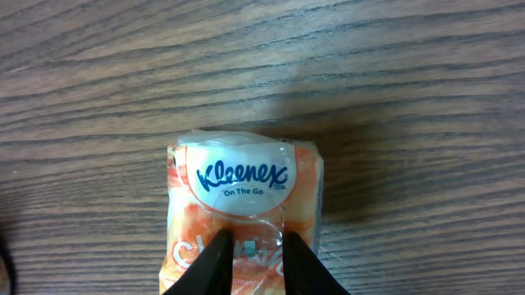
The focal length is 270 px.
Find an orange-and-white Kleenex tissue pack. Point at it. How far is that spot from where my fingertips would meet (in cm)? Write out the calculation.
Where the fingertips would meet: pixel (259, 244), depth ~ 9.5 cm
Orange-and-white Kleenex tissue pack: pixel (244, 176), depth ~ 8.8 cm
Ahead = object depth - fingertip depth = 8.8 - 9.5 = -0.7 cm
Right of the fingertips ~ -0.5 cm
Down from the fingertips ~ -2.5 cm
Distance = sqrt(ahead**2 + right**2 + down**2) = sqrt((-0.7)**2 + (-0.5)**2 + (-2.5)**2) = 2.6 cm
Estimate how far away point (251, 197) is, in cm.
8.9
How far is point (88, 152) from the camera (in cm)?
12.6
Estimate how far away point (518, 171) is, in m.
0.096
